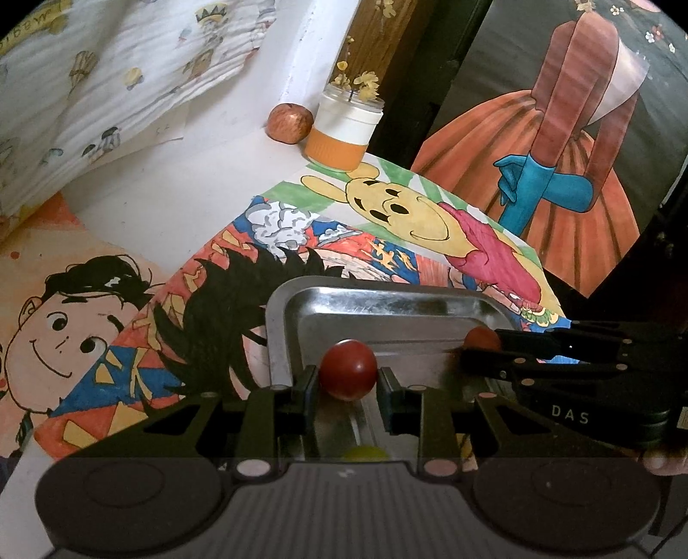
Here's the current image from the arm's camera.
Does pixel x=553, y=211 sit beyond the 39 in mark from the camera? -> Nope
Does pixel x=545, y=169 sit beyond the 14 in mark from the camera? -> Yep
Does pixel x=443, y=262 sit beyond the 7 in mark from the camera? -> Yep
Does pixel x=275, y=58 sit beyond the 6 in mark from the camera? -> Yep
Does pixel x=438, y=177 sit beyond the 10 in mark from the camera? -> Yep
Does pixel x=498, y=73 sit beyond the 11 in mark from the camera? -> Yep
